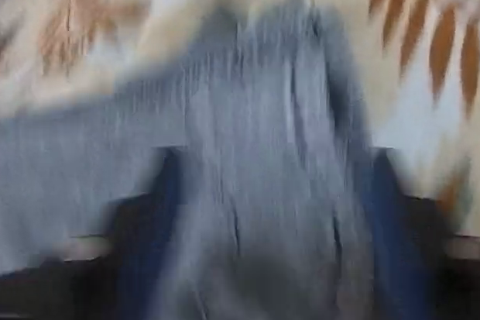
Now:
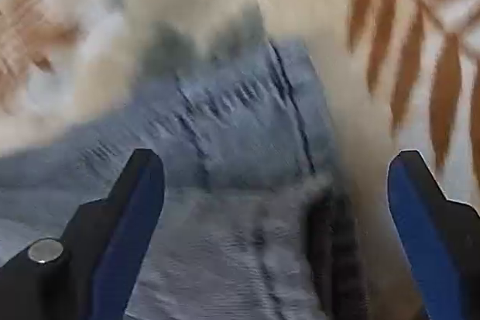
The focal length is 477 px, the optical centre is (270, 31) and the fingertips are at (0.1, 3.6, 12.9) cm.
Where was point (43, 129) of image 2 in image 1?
[103, 87]
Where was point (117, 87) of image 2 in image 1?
[178, 47]
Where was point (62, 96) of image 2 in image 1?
[124, 59]
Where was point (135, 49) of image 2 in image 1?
[196, 13]
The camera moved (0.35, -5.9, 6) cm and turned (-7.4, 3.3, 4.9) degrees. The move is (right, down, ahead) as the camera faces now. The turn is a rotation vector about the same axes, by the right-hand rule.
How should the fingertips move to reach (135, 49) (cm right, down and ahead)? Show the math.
Match in image 1: (196, 13)
Lens distortion: small
Without the rotation = (196, 13) rotated by (7.4, -3.3, -4.9) degrees = (162, -42)
Parallax in y = -42 - 49 = -91 px
Pixels from centre = -42 - 31 = -73 px
Depth = (focal length * move down - pixels from centre * move ahead) / parallax = (477 * (-5.9) - (-73) * 6) / (-91) = (-2814.3 - (-438)) / (-91) = -2376.3 / (-91) = 26.1 cm
Right of the camera ≈ -7.6 cm
Down from the camera ≈ 1.0 cm
Offset = (right, down, depth) - fingertips = (-7.6, 1.0, 26.1) - (0.1, 3.6, 12.9) = (-7.7, -2.6, 13.2) cm
Between the fingers? no
